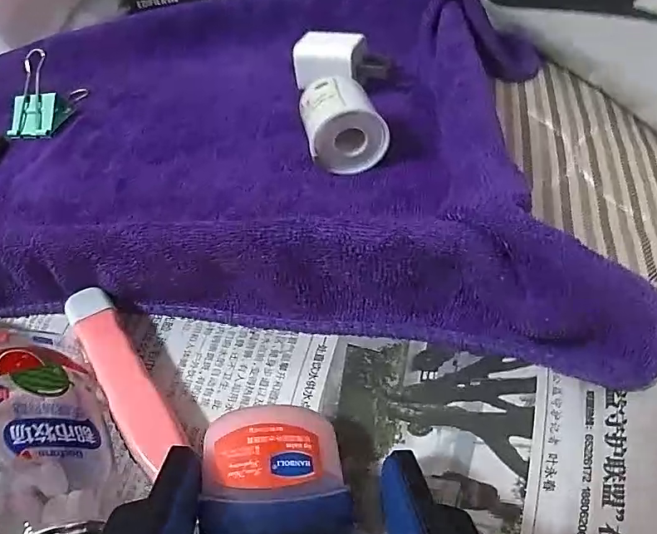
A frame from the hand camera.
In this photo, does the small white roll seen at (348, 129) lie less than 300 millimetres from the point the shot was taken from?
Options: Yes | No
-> Yes
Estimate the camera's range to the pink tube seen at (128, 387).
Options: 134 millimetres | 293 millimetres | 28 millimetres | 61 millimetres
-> 134 millimetres
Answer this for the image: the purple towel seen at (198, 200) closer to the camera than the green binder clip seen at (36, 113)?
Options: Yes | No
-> Yes
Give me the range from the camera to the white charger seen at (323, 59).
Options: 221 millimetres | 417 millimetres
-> 221 millimetres
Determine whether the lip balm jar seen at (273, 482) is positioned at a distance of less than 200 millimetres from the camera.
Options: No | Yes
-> Yes
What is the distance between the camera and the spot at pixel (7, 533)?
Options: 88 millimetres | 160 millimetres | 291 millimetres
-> 88 millimetres
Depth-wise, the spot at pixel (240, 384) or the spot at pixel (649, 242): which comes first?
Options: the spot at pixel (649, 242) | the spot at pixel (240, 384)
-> the spot at pixel (240, 384)
